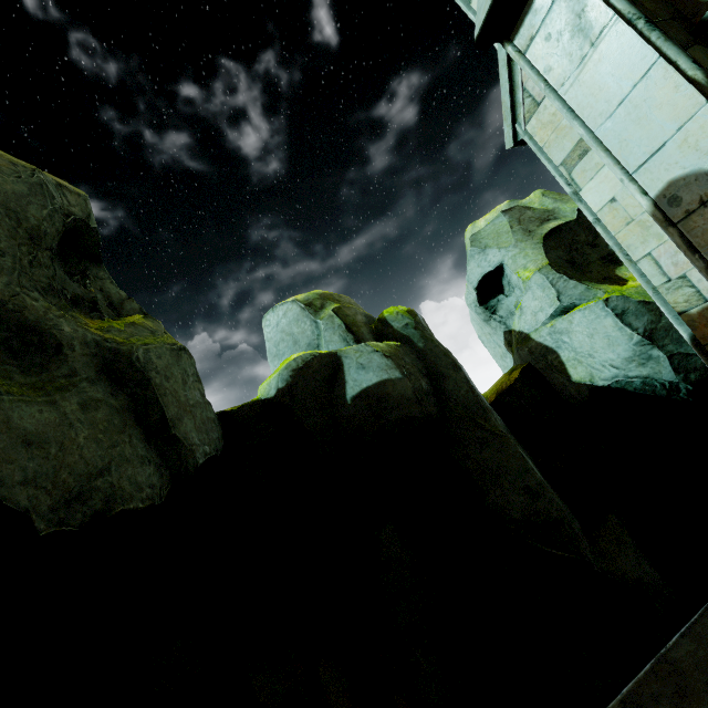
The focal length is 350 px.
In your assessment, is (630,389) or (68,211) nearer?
(68,211)

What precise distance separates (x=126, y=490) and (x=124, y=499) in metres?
0.09

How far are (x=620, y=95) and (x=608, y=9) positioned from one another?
66 cm

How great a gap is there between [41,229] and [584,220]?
29.8 ft

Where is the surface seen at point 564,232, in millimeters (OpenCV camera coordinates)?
(4430, -2546, 7441)

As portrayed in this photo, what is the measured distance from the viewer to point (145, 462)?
3.49 meters

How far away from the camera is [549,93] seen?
348cm

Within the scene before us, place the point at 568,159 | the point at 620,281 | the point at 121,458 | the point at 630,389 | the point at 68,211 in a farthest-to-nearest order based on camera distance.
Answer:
the point at 620,281
the point at 630,389
the point at 568,159
the point at 68,211
the point at 121,458

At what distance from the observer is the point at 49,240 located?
11.8 ft

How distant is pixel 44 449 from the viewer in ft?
8.74

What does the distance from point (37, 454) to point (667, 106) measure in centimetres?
548

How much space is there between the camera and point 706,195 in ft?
9.02

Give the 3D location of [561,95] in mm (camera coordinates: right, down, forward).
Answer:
(2005, -2497, 3422)

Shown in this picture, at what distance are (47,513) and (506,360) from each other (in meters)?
9.26

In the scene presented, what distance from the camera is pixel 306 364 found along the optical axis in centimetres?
564

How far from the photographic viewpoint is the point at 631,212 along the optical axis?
441 cm

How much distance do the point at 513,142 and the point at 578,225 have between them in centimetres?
312

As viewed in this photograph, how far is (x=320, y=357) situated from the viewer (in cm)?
569

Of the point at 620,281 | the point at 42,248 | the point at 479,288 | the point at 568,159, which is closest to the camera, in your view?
the point at 42,248

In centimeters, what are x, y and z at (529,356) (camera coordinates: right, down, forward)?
(340, 5, 687)

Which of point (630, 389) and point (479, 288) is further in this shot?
point (479, 288)

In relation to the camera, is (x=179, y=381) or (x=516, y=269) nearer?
(x=179, y=381)

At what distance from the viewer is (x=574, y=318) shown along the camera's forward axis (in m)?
6.06
